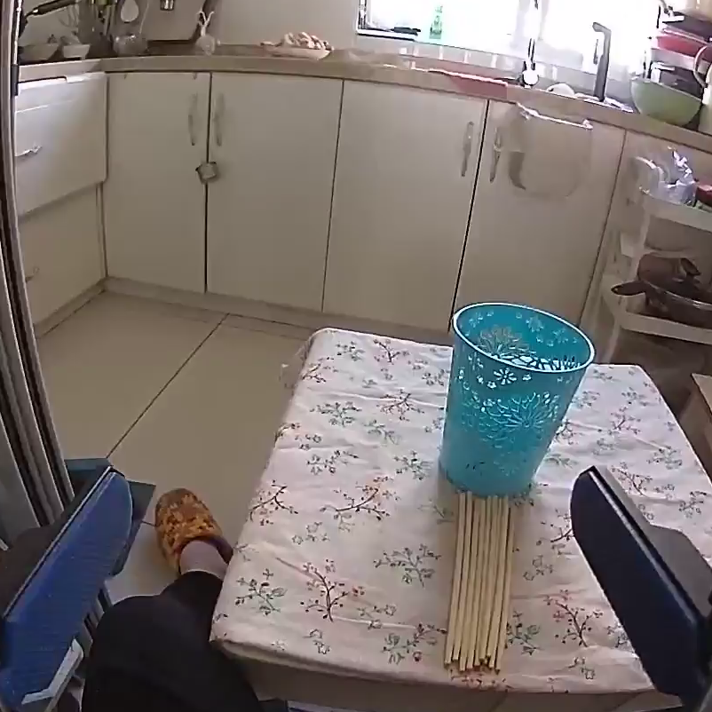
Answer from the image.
**Question:** Verify: width of the teal basket > 2 inches?
(A) Yes
(B) No
**Answer:** (A) Yes

